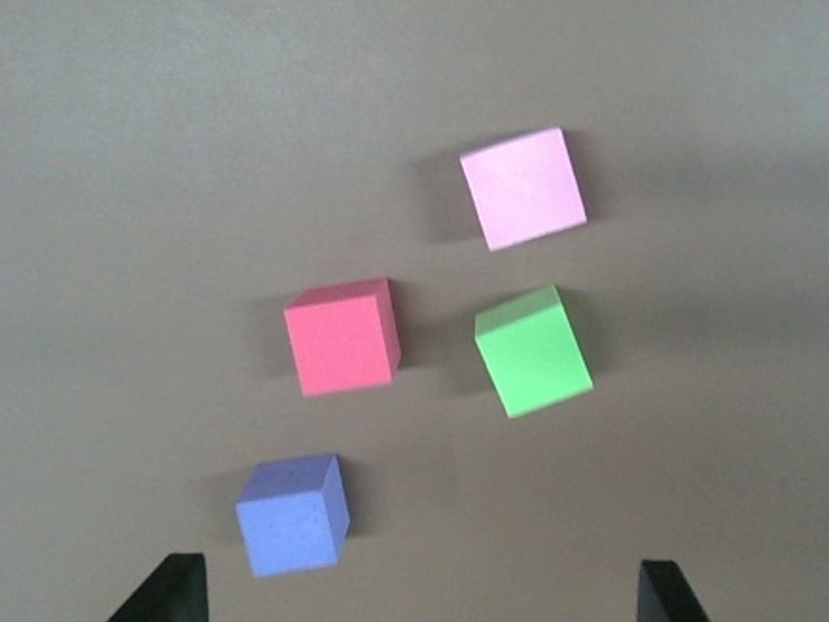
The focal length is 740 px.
<question>The purple block @ (294,515) is not as close as the green block @ (525,335) to which side edge of the photo, left or right? Format: JSON</question>
<answer>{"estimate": "right"}</answer>
<question>If the green block @ (525,335) is tapped gently on its right side as the camera sees it, so it shifts a bit, are the purple block @ (294,515) and the green block @ (525,335) further apart or closer together afterwards? Format: JSON</question>
<answer>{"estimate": "closer together"}</answer>
